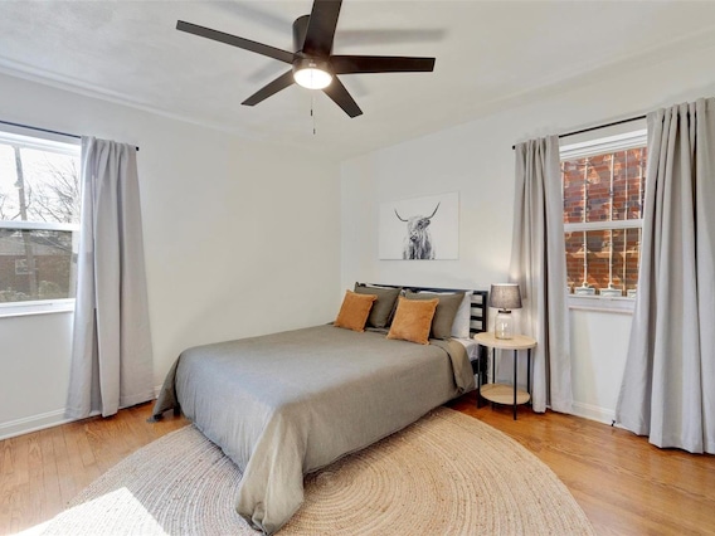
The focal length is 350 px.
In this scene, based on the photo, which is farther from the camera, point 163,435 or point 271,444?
point 163,435

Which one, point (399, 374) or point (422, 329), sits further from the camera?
point (422, 329)

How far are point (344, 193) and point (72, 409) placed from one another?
358 centimetres

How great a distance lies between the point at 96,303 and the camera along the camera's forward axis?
2.82 metres

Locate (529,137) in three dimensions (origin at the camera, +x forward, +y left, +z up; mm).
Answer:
(3092, -1519, 1151)

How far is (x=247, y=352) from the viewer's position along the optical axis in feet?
9.15

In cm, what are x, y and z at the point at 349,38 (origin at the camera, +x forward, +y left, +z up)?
(215, 5, 141)

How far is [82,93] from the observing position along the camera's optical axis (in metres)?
2.81

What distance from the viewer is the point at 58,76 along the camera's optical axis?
258 centimetres

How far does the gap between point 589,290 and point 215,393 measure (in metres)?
2.98

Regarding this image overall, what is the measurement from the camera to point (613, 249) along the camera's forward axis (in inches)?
111

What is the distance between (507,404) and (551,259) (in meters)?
1.26

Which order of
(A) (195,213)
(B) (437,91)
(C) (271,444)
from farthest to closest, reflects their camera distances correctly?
(A) (195,213)
(B) (437,91)
(C) (271,444)

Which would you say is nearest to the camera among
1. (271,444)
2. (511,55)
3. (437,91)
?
(271,444)

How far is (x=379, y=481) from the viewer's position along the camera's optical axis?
6.79 ft

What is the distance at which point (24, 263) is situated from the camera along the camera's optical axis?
2.73 metres

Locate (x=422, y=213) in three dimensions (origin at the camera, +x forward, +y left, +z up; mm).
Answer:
(3884, -718, 606)

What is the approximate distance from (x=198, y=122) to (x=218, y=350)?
220 cm

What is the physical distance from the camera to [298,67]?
189 centimetres

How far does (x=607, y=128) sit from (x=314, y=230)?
3.12m

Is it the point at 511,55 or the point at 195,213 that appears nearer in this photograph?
the point at 511,55

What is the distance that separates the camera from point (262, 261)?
13.1ft

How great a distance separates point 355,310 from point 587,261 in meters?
2.17
